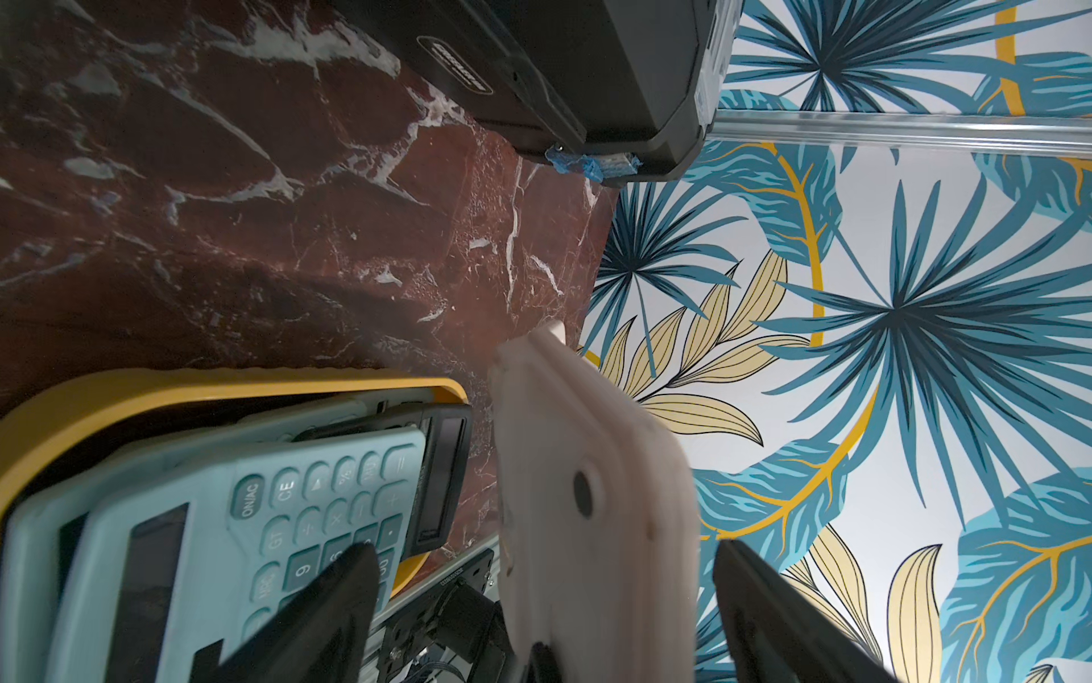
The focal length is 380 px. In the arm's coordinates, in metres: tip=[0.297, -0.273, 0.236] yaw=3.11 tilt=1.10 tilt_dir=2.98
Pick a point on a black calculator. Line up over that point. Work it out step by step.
Black calculator: pixel (445, 473)
Spot straight below the gripper: (131, 332)
Offset right in the image ≈ 0.098 m
Offset up in the image ≈ -0.161 m
Image right, in the arm's axes = (cos(yaw), sin(yaw)) = (cos(3.11), sin(3.11)) = (-1.000, 0.032)
Image up, in the arm's axes = (-sin(yaw), cos(yaw)) = (-0.032, -1.000)
Move = offset right * image right + offset up * image up = 0.098 * (-1.000, 0.032) + (-0.161) * (-0.032, -1.000) = (-0.093, 0.164) m
Target = tip + move = (0.297, -0.273) + (-0.093, 0.164) = (0.204, -0.109) m
Length of the move = sqrt((-0.093)^2 + 0.164^2) = 0.189 m
Lined up already (within 0.02 m)? 0.189 >= 0.02, so no
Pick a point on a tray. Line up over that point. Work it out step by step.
Tray: pixel (178, 384)
Spot straight below the gripper: (131, 332)
Offset right in the image ≈ -0.009 m (as if seen from straight overhead; perspective puts the point's pixel right of the landing spot)
Offset up in the image ≈ 0.000 m
Image right, in the arm's axes = (cos(yaw), sin(yaw)) = (cos(3.11), sin(3.11)) = (-1.000, 0.032)
Image up, in the arm's axes = (-sin(yaw), cos(yaw)) = (-0.032, -1.000)
Move = offset right * image right + offset up * image up = -0.009 * (-1.000, 0.032) + 0.000 * (-0.032, -1.000) = (0.009, 0.000) m
Target = tip + move = (0.297, -0.273) + (0.009, 0.000) = (0.306, -0.273) m
Length of the move = sqrt(0.009^2 + 0.000^2) = 0.009 m
Lined up already (within 0.02 m)? 0.009 < 0.02, so yes
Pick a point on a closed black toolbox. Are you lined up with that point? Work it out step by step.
Closed black toolbox: pixel (561, 59)
Spot straight below the gripper: (131, 332)
Offset right in the image ≈ 0.174 m
Offset up in the image ≈ 0.100 m
Image right, in the arm's axes = (cos(yaw), sin(yaw)) = (cos(3.11), sin(3.11)) = (-1.000, 0.032)
Image up, in the arm's axes = (-sin(yaw), cos(yaw)) = (-0.032, -1.000)
Move = offset right * image right + offset up * image up = 0.174 * (-1.000, 0.032) + 0.100 * (-0.032, -1.000) = (-0.177, -0.094) m
Target = tip + move = (0.297, -0.273) + (-0.177, -0.094) = (0.120, -0.367) m
Length of the move = sqrt((-0.177)^2 + (-0.094)^2) = 0.200 m
Lined up (within 0.02 m)? 0.200 >= 0.02, so no
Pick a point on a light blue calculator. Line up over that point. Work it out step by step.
Light blue calculator: pixel (267, 531)
Spot straight below the gripper: (131, 332)
Offset right in the image ≈ -0.016 m (as if seen from straight overhead; perspective puts the point's pixel right of the landing spot)
Offset up in the image ≈ -0.064 m
Image right, in the arm's axes = (cos(yaw), sin(yaw)) = (cos(3.11), sin(3.11)) = (-1.000, 0.032)
Image up, in the arm's axes = (-sin(yaw), cos(yaw)) = (-0.032, -1.000)
Move = offset right * image right + offset up * image up = -0.016 * (-1.000, 0.032) + (-0.064) * (-0.032, -1.000) = (0.018, 0.063) m
Target = tip + move = (0.297, -0.273) + (0.018, 0.063) = (0.315, -0.210) m
Length of the move = sqrt(0.018^2 + 0.063^2) = 0.066 m
Lined up already (within 0.02 m)? 0.066 >= 0.02, so no
